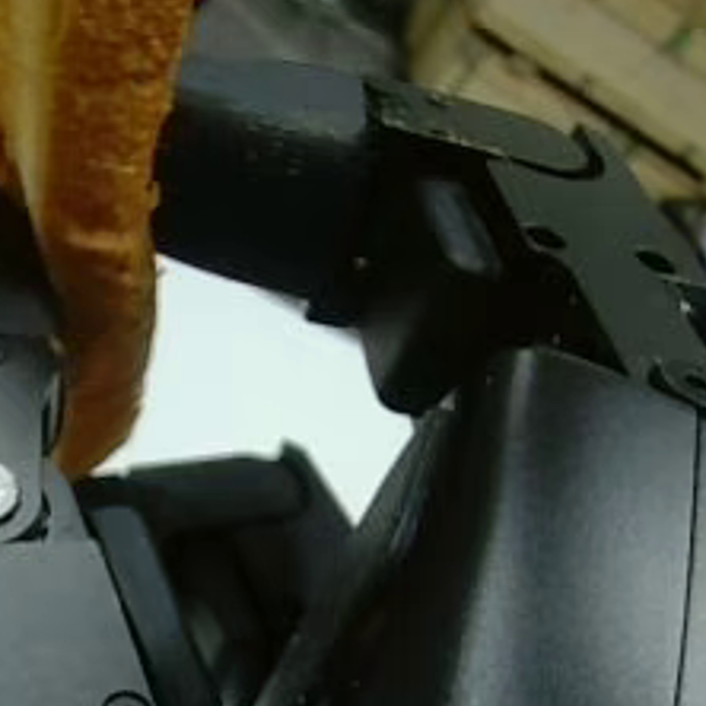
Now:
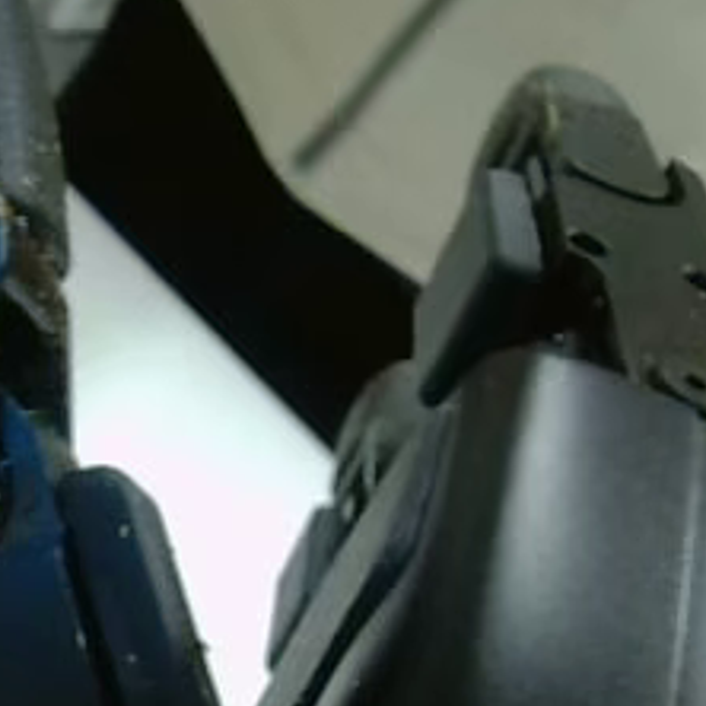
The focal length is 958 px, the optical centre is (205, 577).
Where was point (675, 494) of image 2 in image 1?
on the gripper
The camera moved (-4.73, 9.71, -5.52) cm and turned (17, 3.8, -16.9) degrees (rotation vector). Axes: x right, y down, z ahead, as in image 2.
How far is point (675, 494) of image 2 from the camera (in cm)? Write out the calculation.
Match in image 1: it moves with the camera, so can't triangulate
Depth ≈ 7.6 cm
